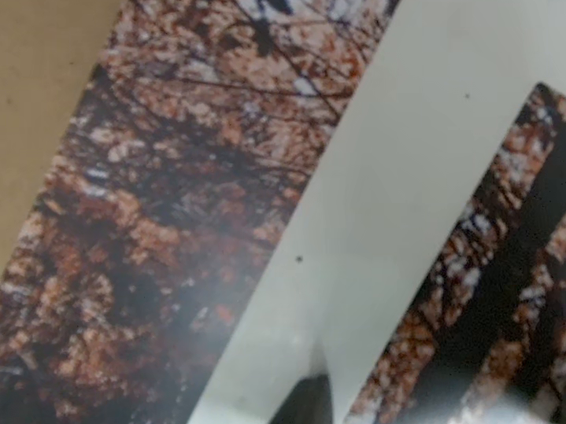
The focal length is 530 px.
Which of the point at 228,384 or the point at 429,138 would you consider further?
the point at 228,384

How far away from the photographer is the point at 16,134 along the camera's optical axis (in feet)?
0.338

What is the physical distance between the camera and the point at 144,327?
10.8 cm

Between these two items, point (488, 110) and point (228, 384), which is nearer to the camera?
point (488, 110)

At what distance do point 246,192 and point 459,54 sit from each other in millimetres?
41

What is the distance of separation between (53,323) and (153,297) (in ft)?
0.060

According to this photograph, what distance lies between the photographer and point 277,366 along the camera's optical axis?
0.102 m

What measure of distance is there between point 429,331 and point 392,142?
3.1 cm

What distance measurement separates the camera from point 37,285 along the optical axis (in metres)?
0.111

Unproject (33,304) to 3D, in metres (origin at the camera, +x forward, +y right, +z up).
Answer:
(0.113, -0.040, -0.013)

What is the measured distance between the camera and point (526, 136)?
77 millimetres

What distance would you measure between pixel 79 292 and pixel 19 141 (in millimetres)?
26

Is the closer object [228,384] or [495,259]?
[495,259]

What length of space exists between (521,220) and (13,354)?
91mm

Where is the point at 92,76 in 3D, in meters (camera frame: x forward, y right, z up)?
(0.097, -0.029, 0.021)

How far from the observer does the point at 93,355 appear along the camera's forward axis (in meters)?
0.113

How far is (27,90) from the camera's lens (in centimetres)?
10.0

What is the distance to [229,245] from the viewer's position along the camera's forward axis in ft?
0.324

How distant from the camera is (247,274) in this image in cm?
9.9

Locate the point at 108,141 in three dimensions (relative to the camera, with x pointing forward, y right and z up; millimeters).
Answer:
(100, -27, 12)

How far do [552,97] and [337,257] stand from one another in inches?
1.70
